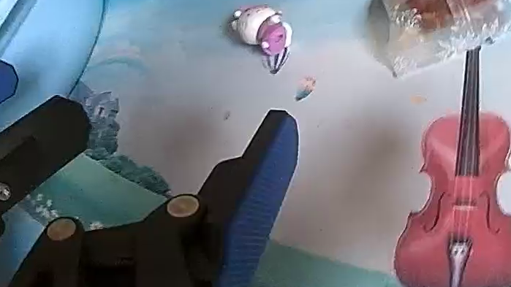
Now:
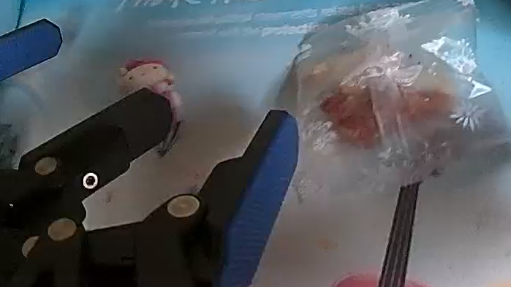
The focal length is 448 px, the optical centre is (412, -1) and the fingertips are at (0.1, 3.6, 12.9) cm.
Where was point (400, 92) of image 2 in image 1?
out of view
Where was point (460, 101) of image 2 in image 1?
out of view
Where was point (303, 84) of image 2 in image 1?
out of view
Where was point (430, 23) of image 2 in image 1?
out of view
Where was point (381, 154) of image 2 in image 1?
[453, 28]
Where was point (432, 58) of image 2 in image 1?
out of view
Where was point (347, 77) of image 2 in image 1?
out of view
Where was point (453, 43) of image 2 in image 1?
out of view
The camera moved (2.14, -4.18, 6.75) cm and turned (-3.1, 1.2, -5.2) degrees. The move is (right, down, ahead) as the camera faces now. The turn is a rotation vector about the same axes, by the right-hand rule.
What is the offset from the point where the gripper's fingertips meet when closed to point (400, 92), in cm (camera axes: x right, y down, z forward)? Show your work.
Same point in image 1: out of view, so can't triangulate
Depth ≈ 12.9 cm
Right of the camera = (x − centre x) × depth / focal length = (400 − 412) × 12.9 / 448 = -0.3 cm
Down from the camera = (y − centre y) × depth / focal length = (92 − (-1)) × 12.9 / 448 = 2.7 cm
From the fingertips = (right, down, depth) − fingertips = (-0.3, 2.7, 12.9) − (0.1, 3.6, 12.9) = (-0.4, -0.9, 0.0) cm
Between the fingers? yes
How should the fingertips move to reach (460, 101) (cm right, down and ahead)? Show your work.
Same point in image 1: out of view, so can't triangulate
Depth ≈ 12.7 cm
Right of the camera = (x − centre x) × depth / focal length = (460 − 412) × 12.7 / 448 = 1.4 cm
Down from the camera = (y − centre y) × depth / focal length = (101 − (-1)) × 12.7 / 448 = 2.9 cm
From the fingertips = (right, down, depth) − fingertips = (1.4, 2.9, 12.7) − (0.1, 3.6, 12.9) = (1.3, -0.7, -0.2) cm
Between the fingers? yes
